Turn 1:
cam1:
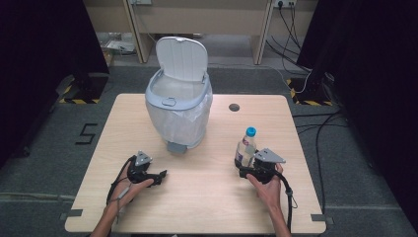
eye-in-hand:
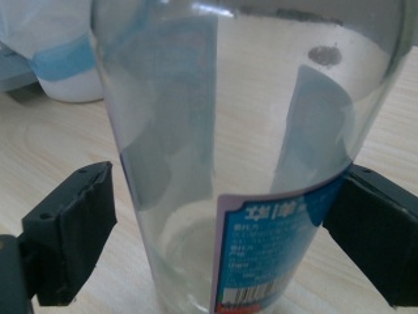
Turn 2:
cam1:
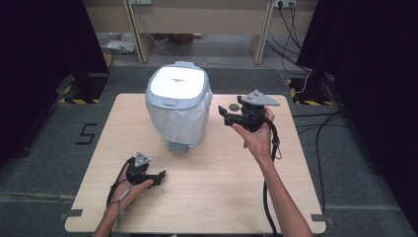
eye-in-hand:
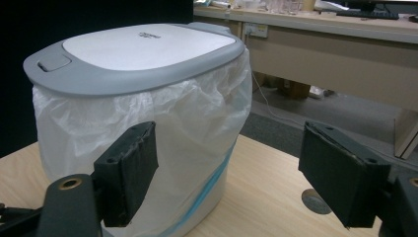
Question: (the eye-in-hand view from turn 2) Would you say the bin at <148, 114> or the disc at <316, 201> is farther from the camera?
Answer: Looks like the disc.

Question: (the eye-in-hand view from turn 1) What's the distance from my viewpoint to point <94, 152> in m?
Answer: Roughly 0.206 m from the viewpoint.

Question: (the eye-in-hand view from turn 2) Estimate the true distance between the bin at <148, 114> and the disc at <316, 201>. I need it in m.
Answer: Around 0.337 m.

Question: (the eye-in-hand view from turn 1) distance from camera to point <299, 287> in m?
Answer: The depth is 0.144 m.

